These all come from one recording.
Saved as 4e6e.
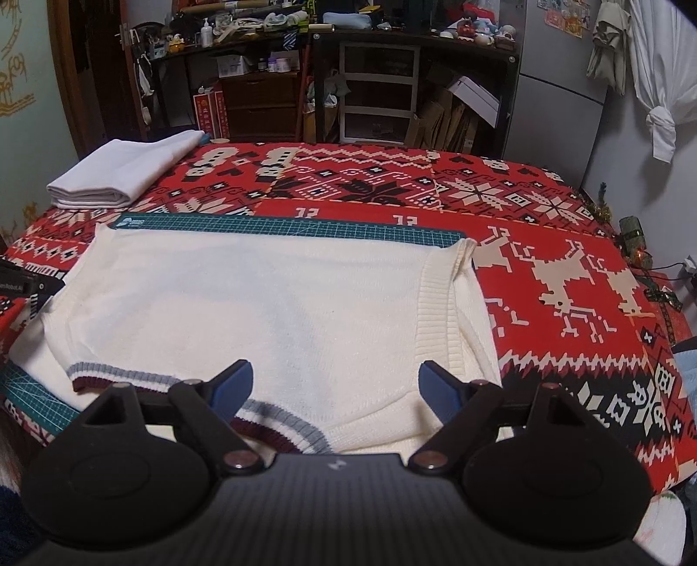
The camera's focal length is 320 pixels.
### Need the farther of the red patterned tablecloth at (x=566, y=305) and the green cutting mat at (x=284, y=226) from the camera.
green cutting mat

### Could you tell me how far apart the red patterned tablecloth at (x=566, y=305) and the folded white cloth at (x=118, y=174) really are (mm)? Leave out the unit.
620

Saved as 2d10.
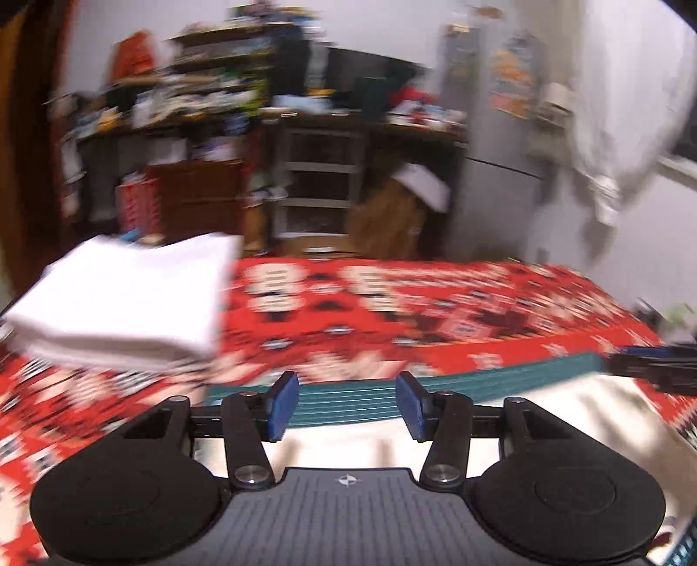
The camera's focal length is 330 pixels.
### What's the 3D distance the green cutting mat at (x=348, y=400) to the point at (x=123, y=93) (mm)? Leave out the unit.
1960

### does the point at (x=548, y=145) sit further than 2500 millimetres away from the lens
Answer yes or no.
no

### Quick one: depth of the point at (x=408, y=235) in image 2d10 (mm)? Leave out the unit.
1683

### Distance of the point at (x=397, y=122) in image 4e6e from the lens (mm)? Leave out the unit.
1702

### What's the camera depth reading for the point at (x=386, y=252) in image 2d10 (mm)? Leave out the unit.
1667

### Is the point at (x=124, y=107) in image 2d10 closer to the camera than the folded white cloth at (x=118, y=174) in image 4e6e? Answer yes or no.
no

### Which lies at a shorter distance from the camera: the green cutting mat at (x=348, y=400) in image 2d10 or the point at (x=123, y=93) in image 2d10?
green cutting mat at (x=348, y=400) in image 2d10

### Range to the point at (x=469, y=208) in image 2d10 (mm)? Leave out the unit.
1541

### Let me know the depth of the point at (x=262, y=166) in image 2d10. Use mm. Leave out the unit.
1401

